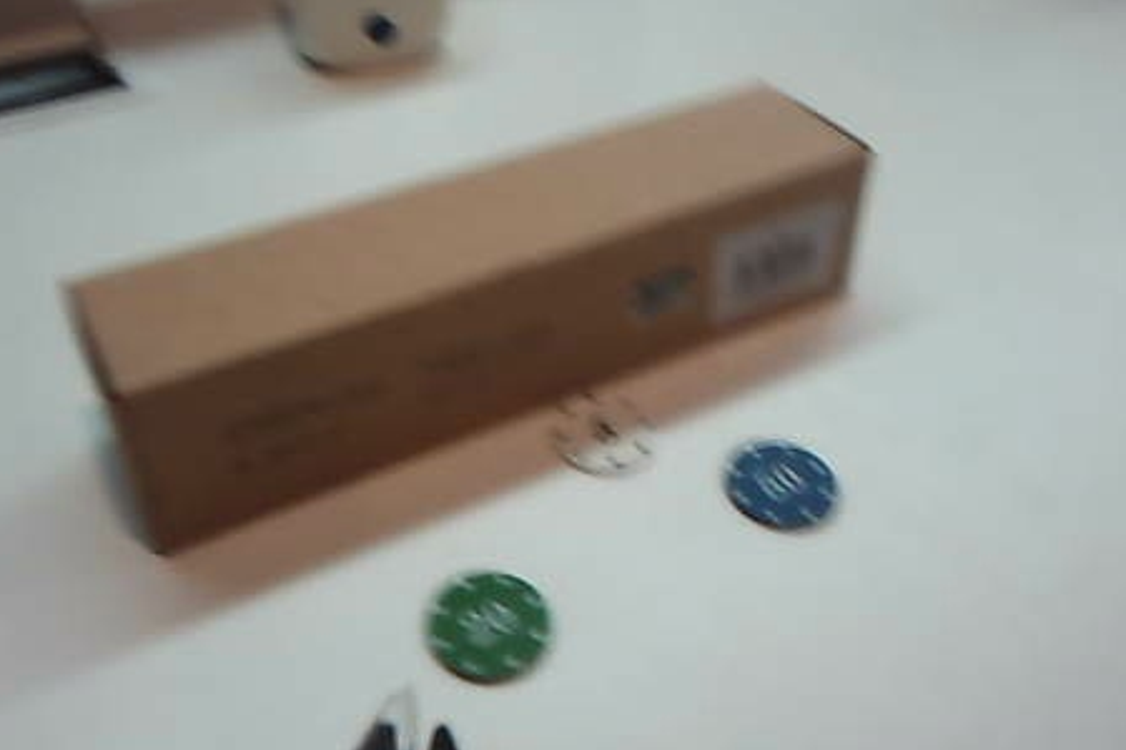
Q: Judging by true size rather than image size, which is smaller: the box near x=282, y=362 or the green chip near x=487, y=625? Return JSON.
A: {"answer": "green chip"}
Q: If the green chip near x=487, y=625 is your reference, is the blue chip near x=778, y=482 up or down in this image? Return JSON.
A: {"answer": "up"}
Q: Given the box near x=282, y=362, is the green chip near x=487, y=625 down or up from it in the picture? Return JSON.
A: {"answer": "down"}
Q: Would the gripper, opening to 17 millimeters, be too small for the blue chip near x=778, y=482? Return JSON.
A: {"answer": true}
